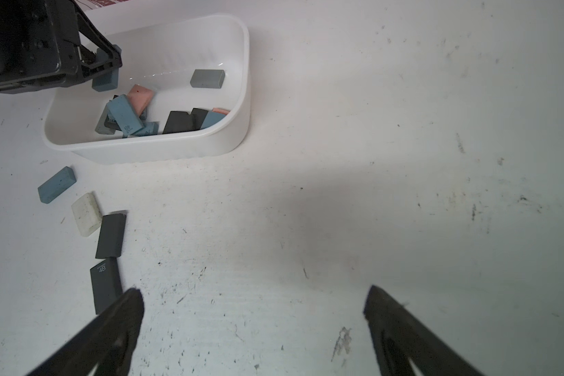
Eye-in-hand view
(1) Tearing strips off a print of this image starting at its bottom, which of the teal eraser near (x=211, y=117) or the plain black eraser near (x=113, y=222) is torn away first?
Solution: The plain black eraser
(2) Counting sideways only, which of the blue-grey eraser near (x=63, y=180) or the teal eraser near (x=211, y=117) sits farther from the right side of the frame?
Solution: The blue-grey eraser
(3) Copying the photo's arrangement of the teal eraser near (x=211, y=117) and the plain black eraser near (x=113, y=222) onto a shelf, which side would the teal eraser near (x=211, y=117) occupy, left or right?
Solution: Right
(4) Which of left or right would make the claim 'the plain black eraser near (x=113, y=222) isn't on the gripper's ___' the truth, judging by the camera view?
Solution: Right
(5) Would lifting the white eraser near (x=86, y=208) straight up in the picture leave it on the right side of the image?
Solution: No
